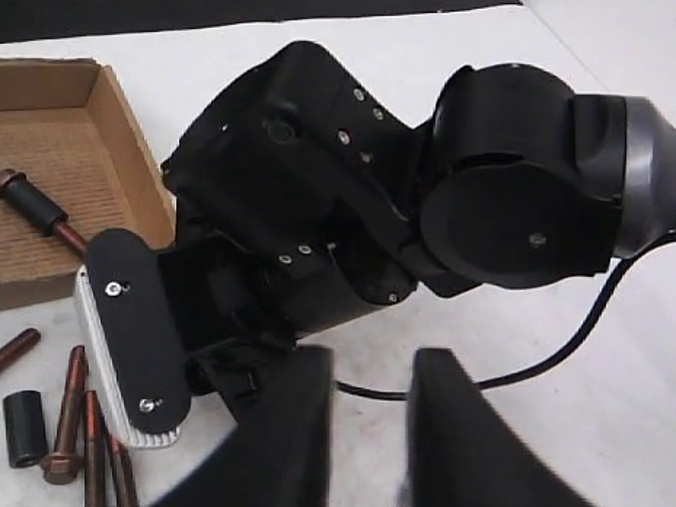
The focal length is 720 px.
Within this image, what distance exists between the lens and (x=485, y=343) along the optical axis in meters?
0.529

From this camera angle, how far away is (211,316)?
1.006 ft

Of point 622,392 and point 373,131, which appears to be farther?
point 622,392

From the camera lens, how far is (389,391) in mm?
474

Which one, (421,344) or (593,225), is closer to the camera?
(593,225)

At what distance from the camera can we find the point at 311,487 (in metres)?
0.091

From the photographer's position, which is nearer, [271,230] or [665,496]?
[271,230]

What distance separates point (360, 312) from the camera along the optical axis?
0.310m

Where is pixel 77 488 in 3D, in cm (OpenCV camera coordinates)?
(-12.7, 11.5, 37.1)

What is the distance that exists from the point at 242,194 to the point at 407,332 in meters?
0.261

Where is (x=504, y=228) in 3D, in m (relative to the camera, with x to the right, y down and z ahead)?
(0.062, -0.010, 0.267)

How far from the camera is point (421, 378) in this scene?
105mm

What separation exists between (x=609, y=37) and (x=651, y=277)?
1.017ft

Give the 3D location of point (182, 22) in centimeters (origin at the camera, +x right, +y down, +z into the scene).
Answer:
(-13.1, -19.6, 60.6)

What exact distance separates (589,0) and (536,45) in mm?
76

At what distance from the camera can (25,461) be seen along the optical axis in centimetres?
36.0

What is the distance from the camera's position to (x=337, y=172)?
10.39 inches

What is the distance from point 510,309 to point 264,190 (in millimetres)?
337

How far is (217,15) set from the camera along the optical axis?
0.630 metres

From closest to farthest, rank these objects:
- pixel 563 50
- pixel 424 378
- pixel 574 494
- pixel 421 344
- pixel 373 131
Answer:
pixel 574 494
pixel 424 378
pixel 373 131
pixel 421 344
pixel 563 50

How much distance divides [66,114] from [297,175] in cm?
29.6

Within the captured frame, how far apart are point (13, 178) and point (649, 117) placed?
1.154ft

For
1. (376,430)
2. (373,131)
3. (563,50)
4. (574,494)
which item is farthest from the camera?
(563,50)
